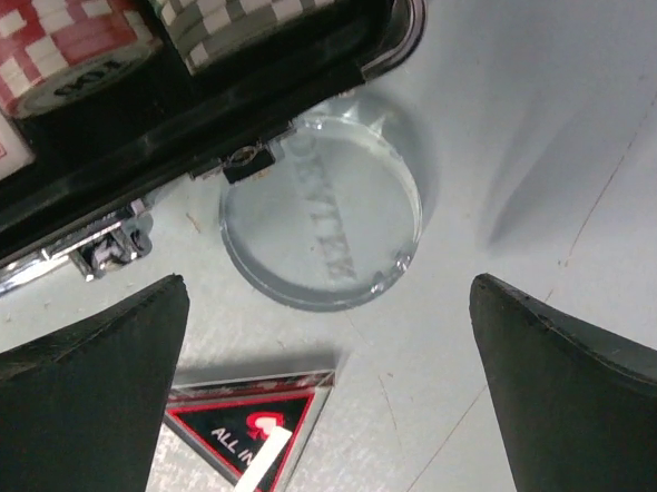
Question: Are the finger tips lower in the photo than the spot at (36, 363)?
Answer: no

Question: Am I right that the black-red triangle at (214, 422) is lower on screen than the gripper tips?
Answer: yes

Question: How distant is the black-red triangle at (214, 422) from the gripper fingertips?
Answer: 76 mm

